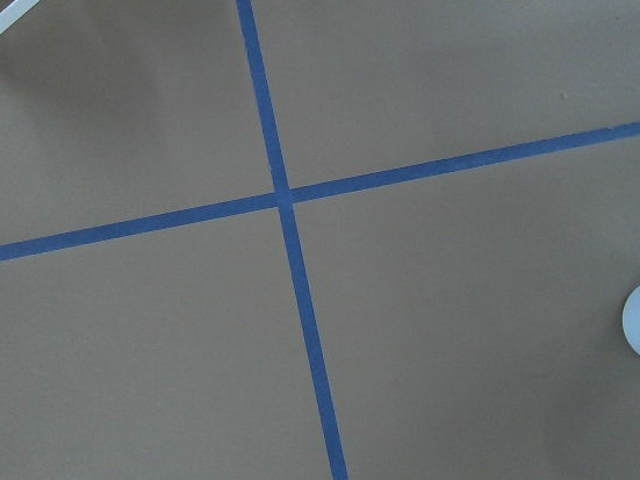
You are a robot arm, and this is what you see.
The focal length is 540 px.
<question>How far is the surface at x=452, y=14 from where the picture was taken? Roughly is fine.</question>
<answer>About 38 centimeters.</answer>
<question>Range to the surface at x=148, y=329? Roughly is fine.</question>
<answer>About 36 centimeters.</answer>
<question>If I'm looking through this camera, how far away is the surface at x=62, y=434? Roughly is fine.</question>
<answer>About 35 centimeters.</answer>
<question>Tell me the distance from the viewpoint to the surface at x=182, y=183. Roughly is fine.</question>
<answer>About 36 centimeters.</answer>
